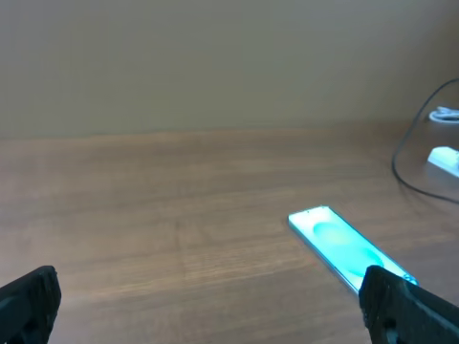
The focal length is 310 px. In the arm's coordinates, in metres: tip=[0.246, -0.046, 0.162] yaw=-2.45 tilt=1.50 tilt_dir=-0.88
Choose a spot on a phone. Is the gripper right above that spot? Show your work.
Phone: pixel (347, 251)
Going straight down, the gripper lands: below the image
Offset right in the image ≈ 0.166 m
Offset up in the image ≈ 0.197 m
Image right, in the arm's axes = (cos(yaw), sin(yaw)) = (cos(-2.45), sin(-2.45)) = (-0.770, -0.638)
Image up, in the arm's axes = (-sin(yaw), cos(yaw)) = (0.638, -0.770)
Move = offset right * image right + offset up * image up = 0.166 * (-0.770, -0.638) + 0.197 * (0.638, -0.770) = (-0.002, -0.258) m
Goal = tip + move = (0.246, -0.046) + (-0.002, -0.258) = (0.244, -0.304) m
Length of the move = sqrt((-0.002)^2 + (-0.258)^2) = 0.258 m
Lined up (within 0.02 m)? 0.258 >= 0.02, so no
